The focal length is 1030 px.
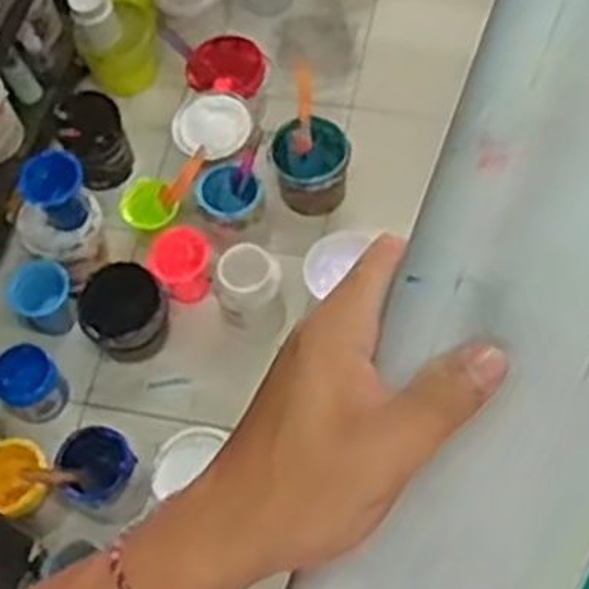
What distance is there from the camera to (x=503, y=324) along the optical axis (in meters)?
0.354

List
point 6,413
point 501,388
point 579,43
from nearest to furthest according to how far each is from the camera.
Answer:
point 579,43 < point 501,388 < point 6,413

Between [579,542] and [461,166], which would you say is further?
[579,542]

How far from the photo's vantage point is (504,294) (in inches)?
13.80

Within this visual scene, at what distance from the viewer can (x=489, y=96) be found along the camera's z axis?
0.332 metres

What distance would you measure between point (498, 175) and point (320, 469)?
11.4 centimetres

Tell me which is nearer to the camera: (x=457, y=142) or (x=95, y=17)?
(x=457, y=142)

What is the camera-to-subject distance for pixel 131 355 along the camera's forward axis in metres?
1.488

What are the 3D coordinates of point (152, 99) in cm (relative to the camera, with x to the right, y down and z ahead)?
(-23.8, -32.9, 173.0)

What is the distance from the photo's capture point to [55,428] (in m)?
1.528

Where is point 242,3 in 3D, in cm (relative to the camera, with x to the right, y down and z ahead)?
(-8.8, -49.4, 172.5)

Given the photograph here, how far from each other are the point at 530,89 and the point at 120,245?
1.350 metres

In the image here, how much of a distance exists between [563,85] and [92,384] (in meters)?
1.293

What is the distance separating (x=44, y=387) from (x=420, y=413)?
1212mm

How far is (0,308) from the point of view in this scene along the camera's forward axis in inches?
65.18

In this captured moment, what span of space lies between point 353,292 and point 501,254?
5.6 cm

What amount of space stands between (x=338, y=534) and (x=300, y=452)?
3.1 cm

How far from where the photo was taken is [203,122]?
1.543 m

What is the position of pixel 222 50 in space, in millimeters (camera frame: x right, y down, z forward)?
(-114, -388, 1625)

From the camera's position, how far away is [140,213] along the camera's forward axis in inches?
61.06

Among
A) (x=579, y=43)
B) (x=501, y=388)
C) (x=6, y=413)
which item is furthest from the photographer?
(x=6, y=413)

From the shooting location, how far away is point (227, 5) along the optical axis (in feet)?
5.665

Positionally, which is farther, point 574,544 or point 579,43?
point 574,544
